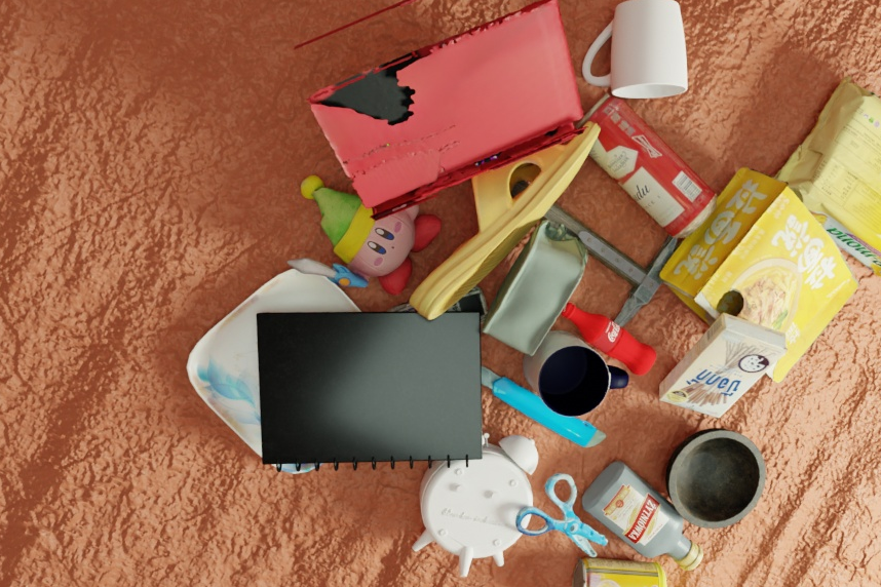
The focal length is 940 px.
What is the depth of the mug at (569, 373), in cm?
104.8
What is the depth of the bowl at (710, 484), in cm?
113.2
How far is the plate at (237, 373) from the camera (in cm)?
102.0
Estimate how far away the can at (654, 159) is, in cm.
102.2
